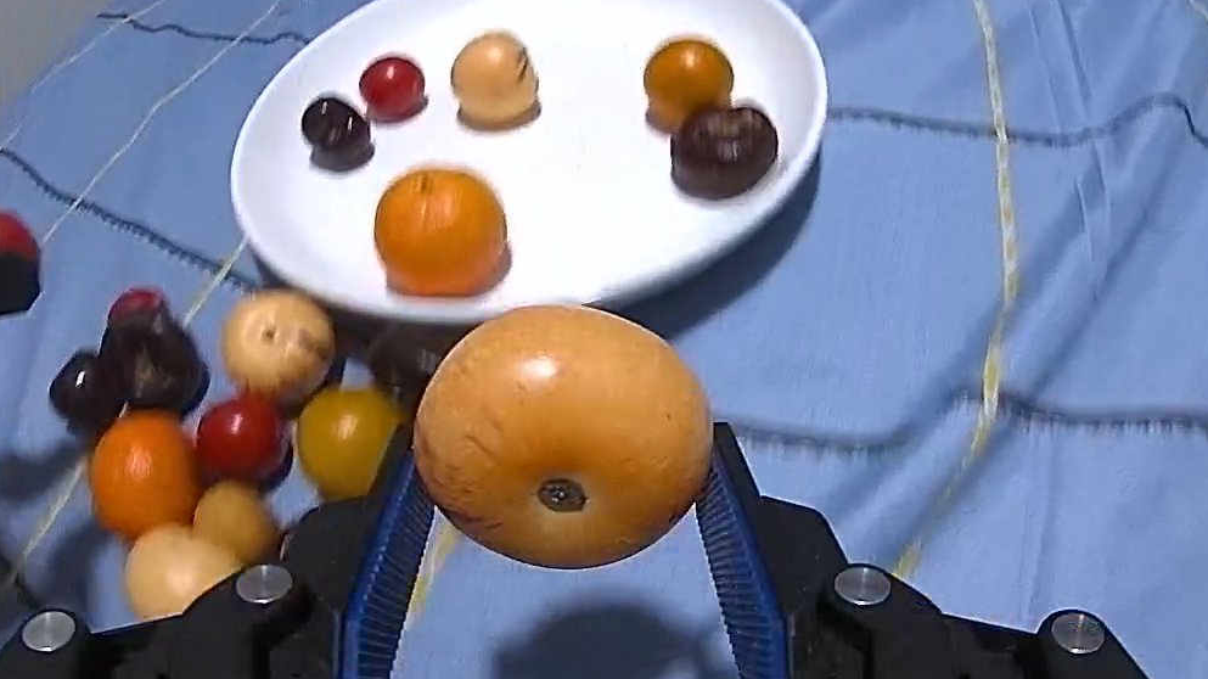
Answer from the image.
- How wide is the pale orange fruit from the gripper's point of view? Use a full sentence.
- Measured across, the pale orange fruit comes to 4.2 centimeters.
- The white plate and the blue-clothed counter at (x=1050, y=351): which one is nearer to the camera? Use a full sentence.
- Between the white plate and the blue-clothed counter, the one closer to the camera is the blue-clothed counter.
